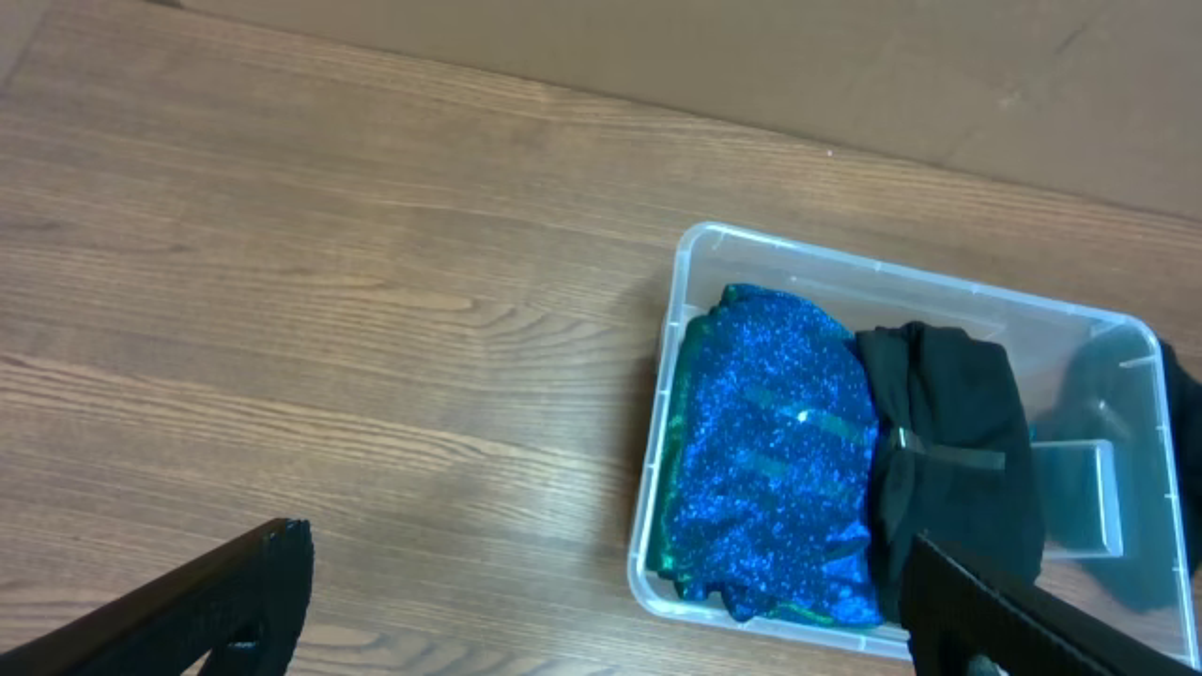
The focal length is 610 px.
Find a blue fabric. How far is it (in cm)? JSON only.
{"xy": [770, 440], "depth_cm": 42.2}
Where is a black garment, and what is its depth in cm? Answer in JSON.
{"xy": [953, 494], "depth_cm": 42.1}
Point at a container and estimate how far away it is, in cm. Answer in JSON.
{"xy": [1082, 350], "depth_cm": 51.5}
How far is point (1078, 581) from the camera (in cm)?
54.9
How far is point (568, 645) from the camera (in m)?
0.49
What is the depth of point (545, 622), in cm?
49.0
